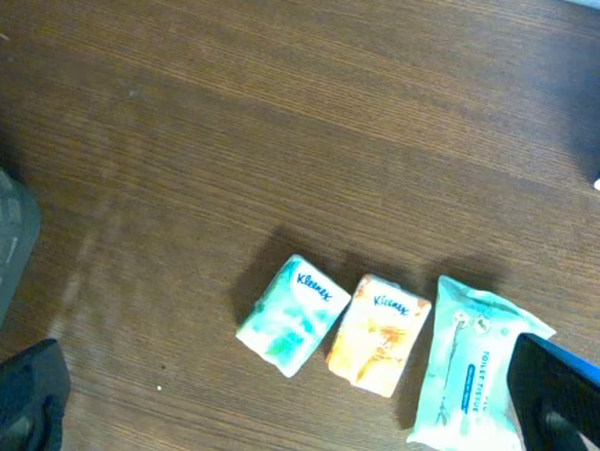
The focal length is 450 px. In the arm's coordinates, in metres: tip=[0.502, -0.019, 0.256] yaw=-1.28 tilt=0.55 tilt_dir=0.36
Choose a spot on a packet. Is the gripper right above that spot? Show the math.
Packet: pixel (300, 305)
Spot straight below the gripper: (304, 279)
Gap right in the picture ≈ -0.002 m
Gap up in the picture ≈ -0.018 m
Picture right, in the arm's axes = (cos(yaw), sin(yaw)) = (cos(-1.28), sin(-1.28)) = (0.287, -0.958)
Picture up, in the arm's axes = (-sin(yaw), cos(yaw)) = (0.958, 0.287)
Move = gap right × picture right + gap up × picture up = -0.002 × (0.287, -0.958) + (-0.018) × (0.958, 0.287) = (-0.018, -0.003) m
New position = tip + move = (0.502, -0.019) + (-0.018, -0.003) = (0.484, -0.022) m
Distance to move = √((-0.018)² + (-0.003)²) = 0.018 m
Lined up (within 0.02 m)? 0.018 < 0.02, so yes
